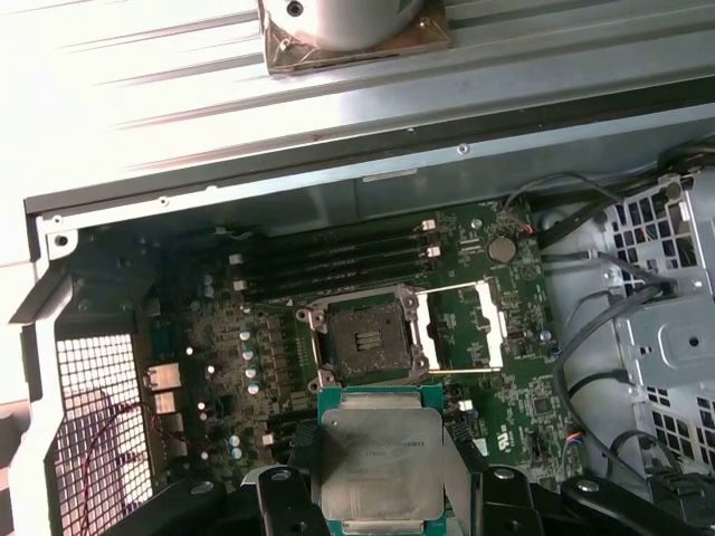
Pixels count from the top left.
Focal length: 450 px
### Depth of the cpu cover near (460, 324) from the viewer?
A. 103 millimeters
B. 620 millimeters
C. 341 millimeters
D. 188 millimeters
C

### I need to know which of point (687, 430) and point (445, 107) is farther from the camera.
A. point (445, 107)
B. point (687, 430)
A

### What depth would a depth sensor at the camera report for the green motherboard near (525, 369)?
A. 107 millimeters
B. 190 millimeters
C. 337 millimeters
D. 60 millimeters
C

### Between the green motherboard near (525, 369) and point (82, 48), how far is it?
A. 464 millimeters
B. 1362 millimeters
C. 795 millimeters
A

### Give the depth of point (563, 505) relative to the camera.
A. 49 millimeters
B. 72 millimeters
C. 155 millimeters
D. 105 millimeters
D

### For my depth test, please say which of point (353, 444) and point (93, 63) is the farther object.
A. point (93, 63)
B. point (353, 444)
A

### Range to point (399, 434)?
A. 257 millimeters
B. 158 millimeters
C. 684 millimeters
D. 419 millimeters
B

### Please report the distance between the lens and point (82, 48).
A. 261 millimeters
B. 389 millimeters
B

